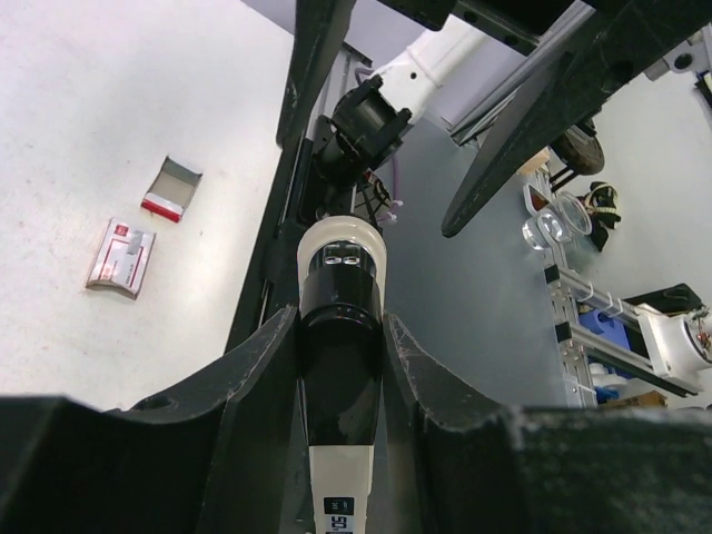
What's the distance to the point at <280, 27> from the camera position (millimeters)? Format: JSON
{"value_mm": 711}
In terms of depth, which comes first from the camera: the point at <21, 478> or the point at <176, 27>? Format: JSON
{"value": "point at <21, 478>"}
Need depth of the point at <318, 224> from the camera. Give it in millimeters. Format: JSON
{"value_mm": 177}
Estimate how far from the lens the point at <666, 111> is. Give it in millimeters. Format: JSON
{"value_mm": 2424}
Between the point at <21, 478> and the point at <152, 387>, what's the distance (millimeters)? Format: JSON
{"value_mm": 370}
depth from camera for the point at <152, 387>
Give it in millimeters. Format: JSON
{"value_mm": 362}
